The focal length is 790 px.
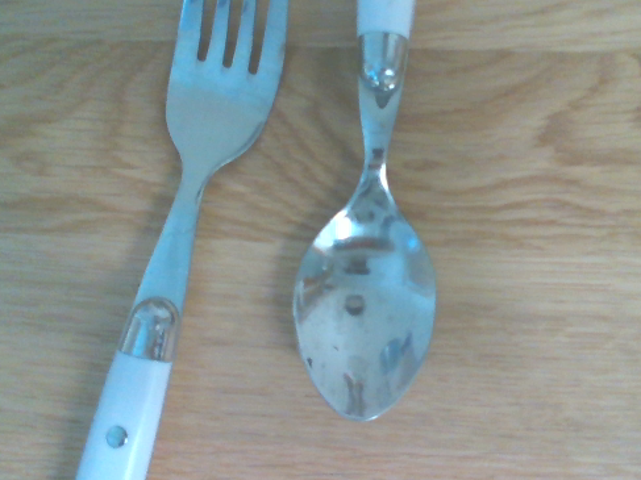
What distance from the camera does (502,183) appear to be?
0.702ft

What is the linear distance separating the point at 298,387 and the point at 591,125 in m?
0.106

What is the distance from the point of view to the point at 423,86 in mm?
216

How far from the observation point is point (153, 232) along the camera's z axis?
0.222 meters

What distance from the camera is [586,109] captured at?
21.4 centimetres

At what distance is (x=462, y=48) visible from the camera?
0.709 feet

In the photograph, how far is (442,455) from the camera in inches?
8.33

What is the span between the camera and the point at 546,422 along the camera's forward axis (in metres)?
0.211

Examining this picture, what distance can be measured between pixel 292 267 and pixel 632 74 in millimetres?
105

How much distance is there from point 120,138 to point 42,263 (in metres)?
0.041

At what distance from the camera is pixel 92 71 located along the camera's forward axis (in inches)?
8.80

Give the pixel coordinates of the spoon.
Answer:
(363, 308)

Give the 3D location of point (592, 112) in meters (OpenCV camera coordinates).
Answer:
(0.073, -0.034, 0.214)

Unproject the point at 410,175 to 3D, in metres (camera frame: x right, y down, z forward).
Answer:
(0.024, -0.018, 0.215)

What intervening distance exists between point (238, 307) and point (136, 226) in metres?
0.037
